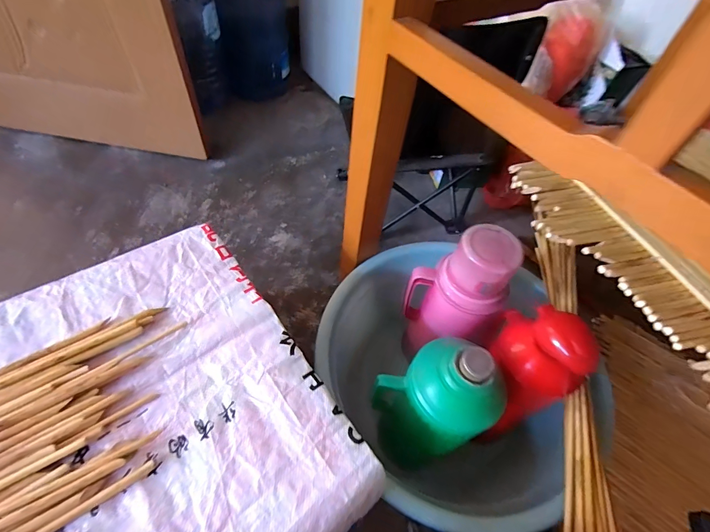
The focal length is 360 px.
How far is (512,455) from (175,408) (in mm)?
619

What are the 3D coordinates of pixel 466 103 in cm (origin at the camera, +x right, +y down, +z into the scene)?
(10.0, -14.6, 32.1)

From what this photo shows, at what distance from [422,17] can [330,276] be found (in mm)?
613

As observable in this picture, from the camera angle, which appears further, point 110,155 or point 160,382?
point 110,155

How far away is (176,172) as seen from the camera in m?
1.035

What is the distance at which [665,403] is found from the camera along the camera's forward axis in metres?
0.658

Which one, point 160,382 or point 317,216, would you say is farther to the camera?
point 317,216

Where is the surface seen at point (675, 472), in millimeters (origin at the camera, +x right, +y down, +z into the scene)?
(514, 332, 573)

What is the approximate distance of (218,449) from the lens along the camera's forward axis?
39.3 cm

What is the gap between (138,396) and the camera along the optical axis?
419 mm

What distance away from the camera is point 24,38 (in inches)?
33.97

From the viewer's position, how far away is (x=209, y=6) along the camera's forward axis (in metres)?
1.004

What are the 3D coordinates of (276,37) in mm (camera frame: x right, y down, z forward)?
(-253, -736, 1150)

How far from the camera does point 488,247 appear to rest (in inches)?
20.18

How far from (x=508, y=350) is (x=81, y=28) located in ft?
3.549

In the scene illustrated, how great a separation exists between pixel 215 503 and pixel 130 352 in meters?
0.206

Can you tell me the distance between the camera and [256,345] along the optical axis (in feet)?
1.518

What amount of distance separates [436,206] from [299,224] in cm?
39.6

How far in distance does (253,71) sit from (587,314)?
3.863 feet

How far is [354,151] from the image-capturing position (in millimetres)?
525

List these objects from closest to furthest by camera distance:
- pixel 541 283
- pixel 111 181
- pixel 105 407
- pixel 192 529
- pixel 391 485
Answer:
pixel 192 529 < pixel 105 407 < pixel 391 485 < pixel 541 283 < pixel 111 181

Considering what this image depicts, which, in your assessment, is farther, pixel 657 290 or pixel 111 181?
pixel 111 181

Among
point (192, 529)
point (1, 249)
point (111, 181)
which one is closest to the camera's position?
point (192, 529)
